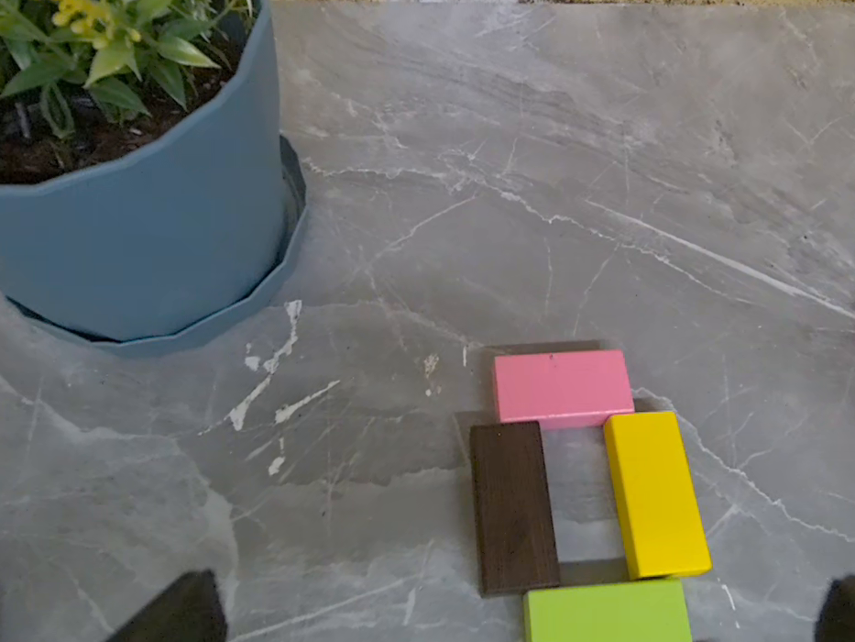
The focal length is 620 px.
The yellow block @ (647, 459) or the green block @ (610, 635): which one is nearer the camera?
The green block is in front.
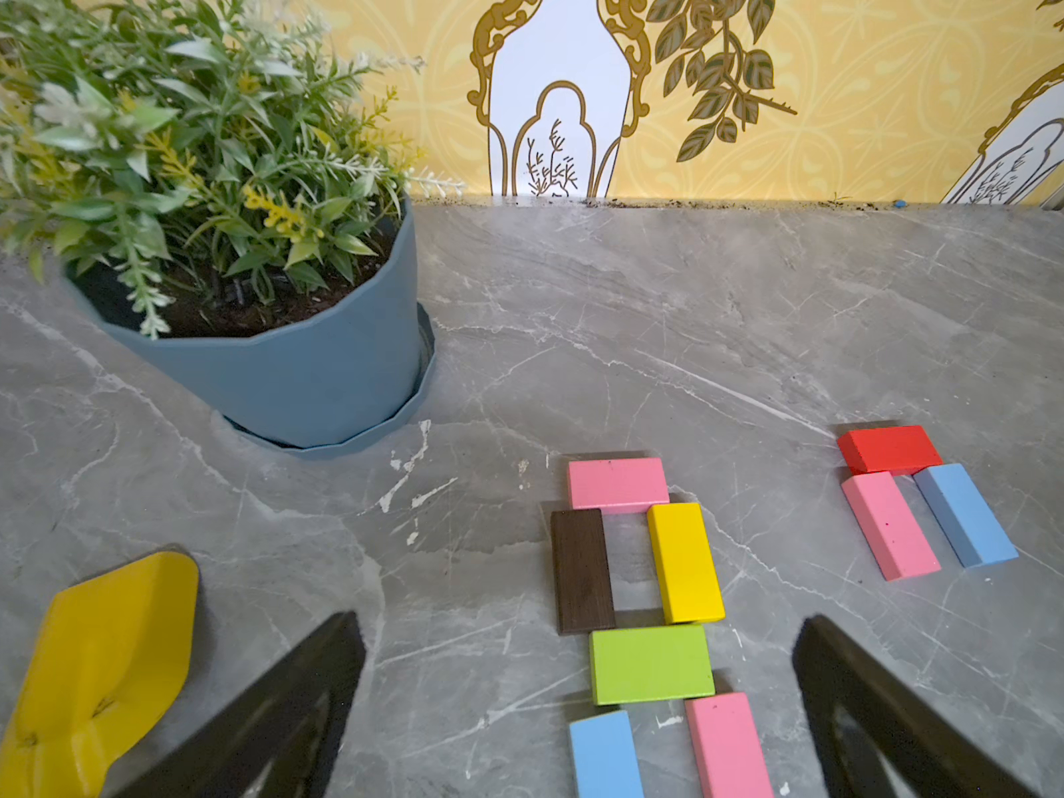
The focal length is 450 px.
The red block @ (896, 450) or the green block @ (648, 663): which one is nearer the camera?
The green block is in front.
